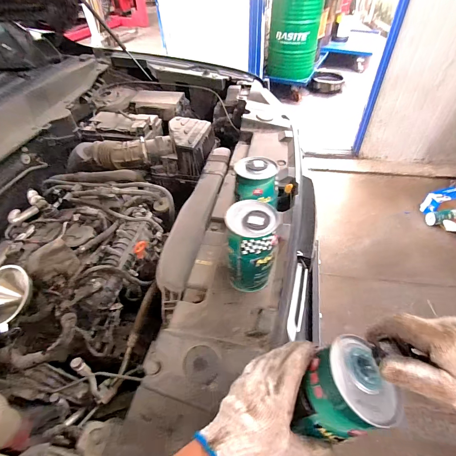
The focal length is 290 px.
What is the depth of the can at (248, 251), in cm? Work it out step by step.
Opposite edges: (250, 199), (257, 291)
Actual span: about 17.8 cm
Span in pixels = sqrt((257 - 250)^2 + (291 - 199)^2) = 92 px
Depth = focal length * actual span / span in pixels = 290 * 17.8 / 92 = 56.1 cm
